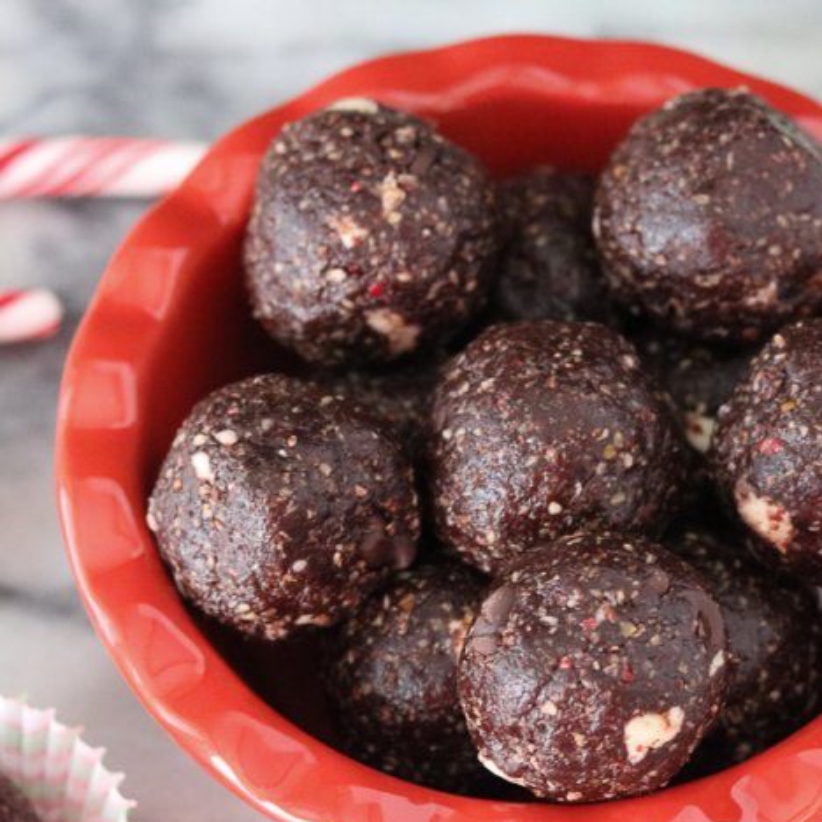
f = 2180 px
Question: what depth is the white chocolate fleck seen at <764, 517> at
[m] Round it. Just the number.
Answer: 0.26

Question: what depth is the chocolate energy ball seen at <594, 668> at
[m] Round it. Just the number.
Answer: 0.24

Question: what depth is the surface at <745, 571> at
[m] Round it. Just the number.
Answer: 0.27

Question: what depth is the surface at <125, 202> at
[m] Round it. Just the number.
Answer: 0.35

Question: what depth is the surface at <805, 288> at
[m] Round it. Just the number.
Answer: 0.28

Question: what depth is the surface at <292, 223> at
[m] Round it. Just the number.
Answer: 0.27

